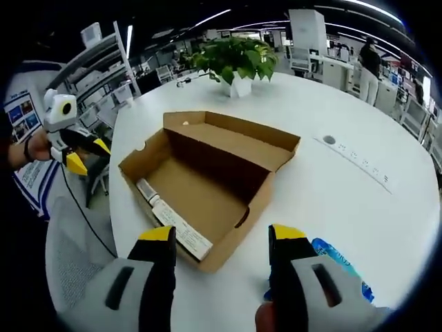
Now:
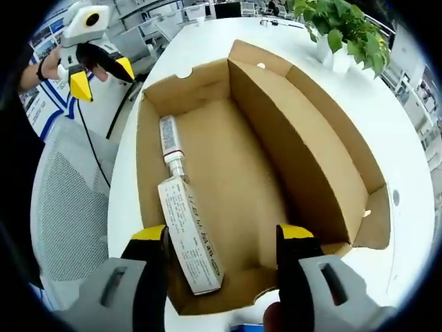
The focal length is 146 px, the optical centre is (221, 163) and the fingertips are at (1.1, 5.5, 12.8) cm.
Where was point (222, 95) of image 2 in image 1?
[170, 154]
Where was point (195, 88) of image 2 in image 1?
[151, 154]
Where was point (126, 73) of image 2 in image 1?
[104, 151]
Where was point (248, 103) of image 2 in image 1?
[189, 152]
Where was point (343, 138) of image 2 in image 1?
[259, 137]
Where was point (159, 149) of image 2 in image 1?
[143, 198]
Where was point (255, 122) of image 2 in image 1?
[199, 162]
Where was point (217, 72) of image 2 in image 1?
[161, 139]
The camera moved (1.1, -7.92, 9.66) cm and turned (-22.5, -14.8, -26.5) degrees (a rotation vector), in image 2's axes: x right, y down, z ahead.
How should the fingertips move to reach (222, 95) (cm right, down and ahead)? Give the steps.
Same point in image 1: (170, 154)
Lens distortion: too large to triangulate
Depth ~ 25.8 cm
Right of the camera ~ 0.2 cm
Down from the camera ~ -13.0 cm
From the fingertips = (right, down, depth) - fingertips = (0.2, -13.0, 25.8) - (1.1, 5.5, 12.8) = (-0.9, -18.5, 13.0) cm
Between the fingers? no
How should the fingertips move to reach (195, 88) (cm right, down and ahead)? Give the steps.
Same point in image 1: (151, 154)
Lens distortion: too large to triangulate
Depth ~ 22.4 cm
Right of the camera ~ -4.5 cm
Down from the camera ~ -13.0 cm
From the fingertips = (right, down, depth) - fingertips = (-4.5, -13.0, 22.4) - (1.1, 5.5, 12.8) = (-5.6, -18.5, 9.6) cm
Between the fingers? no
